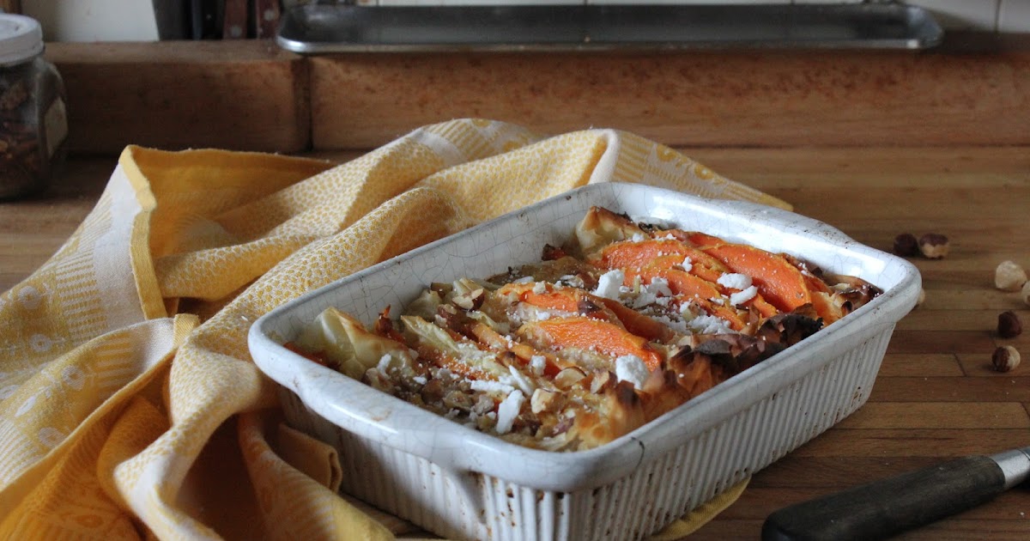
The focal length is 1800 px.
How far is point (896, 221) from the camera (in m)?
1.182
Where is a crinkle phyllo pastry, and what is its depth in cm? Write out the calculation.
Position in the image: (588, 331)
Edge pixels: (287, 344), (872, 287)
Size in the image = √((872 − 287)² + (344 − 287)²) = 588 px
Physical size ≈ 27.0 cm
Depth = focal length × physical size / size in the image = 1800 × 27.0 / 588 = 82.7 cm
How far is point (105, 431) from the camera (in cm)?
83.8
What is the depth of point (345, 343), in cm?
81.0
